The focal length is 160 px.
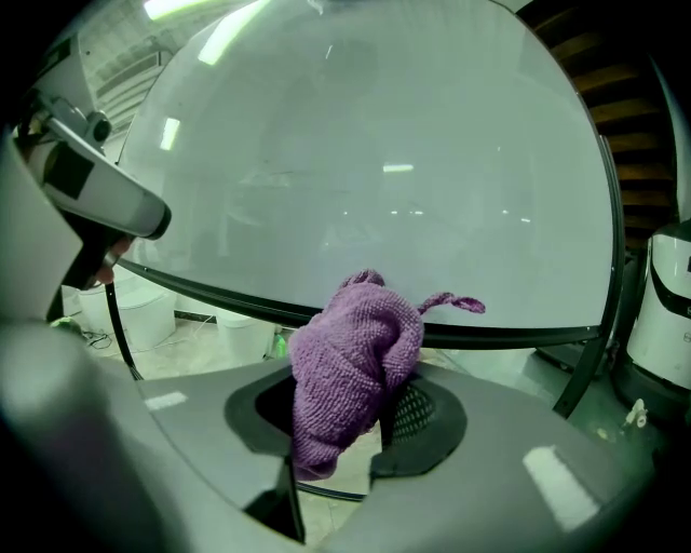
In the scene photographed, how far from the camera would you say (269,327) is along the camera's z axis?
44.28 inches

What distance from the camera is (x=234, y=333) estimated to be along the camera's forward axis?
0.833 metres

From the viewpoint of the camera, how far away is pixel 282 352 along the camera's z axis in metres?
1.094

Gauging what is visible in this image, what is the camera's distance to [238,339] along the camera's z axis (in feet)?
2.804

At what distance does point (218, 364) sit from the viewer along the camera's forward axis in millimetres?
920

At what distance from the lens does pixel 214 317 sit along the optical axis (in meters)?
1.272

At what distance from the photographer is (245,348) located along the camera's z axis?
2.944ft

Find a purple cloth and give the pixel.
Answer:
[350, 373]
